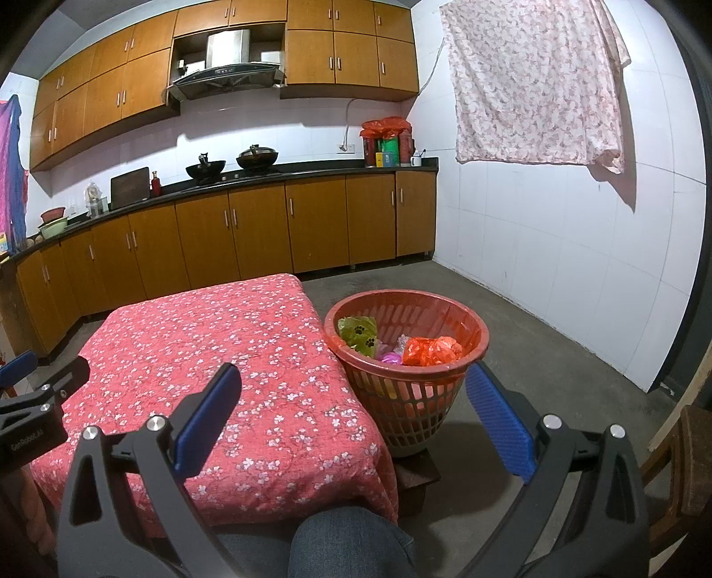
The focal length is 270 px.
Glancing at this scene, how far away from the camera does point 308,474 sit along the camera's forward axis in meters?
0.21

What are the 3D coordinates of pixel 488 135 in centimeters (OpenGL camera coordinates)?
(83.0, 95.8, -135.2)

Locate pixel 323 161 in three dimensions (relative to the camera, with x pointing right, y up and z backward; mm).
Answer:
(-261, 1114, -2168)

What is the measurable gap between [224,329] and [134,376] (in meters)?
0.15

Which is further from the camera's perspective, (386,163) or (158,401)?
(386,163)

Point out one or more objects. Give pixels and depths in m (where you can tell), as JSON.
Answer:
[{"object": "orange plastic bag", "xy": [434, 351]}, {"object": "floral sheet", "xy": [534, 84]}, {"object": "green paw-print wrapper", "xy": [358, 334], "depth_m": 0.440}, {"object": "red plastic basket", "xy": [479, 342]}, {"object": "wooden chair", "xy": [685, 466]}]

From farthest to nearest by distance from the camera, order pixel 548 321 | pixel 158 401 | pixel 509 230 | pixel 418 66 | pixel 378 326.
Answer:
pixel 418 66
pixel 509 230
pixel 548 321
pixel 378 326
pixel 158 401

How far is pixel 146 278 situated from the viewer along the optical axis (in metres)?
1.50

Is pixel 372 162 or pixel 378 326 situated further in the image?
pixel 372 162

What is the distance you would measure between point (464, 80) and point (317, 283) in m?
1.80

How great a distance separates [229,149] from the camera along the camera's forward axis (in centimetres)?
185.8

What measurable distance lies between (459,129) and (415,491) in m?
1.99

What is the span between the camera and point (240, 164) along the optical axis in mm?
1703

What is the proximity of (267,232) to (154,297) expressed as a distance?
3.116 ft

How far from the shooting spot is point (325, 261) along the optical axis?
6.386 feet

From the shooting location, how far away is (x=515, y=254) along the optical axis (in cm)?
144.1

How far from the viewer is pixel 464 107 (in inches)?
56.74

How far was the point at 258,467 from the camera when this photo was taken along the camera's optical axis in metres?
0.19
